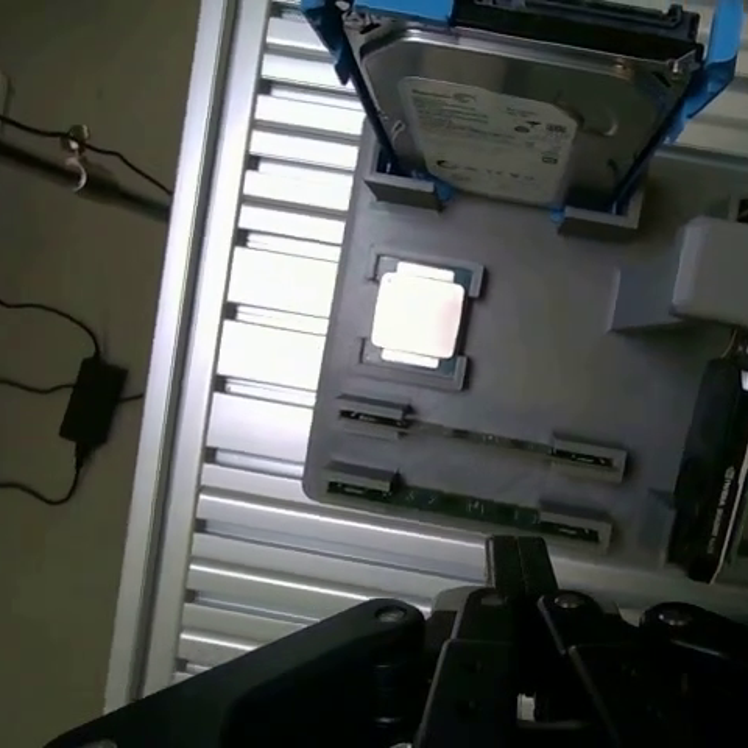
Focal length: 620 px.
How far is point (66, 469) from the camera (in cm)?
122.2
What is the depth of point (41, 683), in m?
1.26
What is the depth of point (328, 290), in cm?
32.5
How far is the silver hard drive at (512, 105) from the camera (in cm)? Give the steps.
Physical span ≈ 10.2 cm
Opposite edges: (372, 101), (675, 111)
Apparent span = √((675 − 372)² + (111 − 101)²) = 303 px
Distance = focal length × physical span / apparent span = 620 × 10.2 / 303 = 20.9 cm
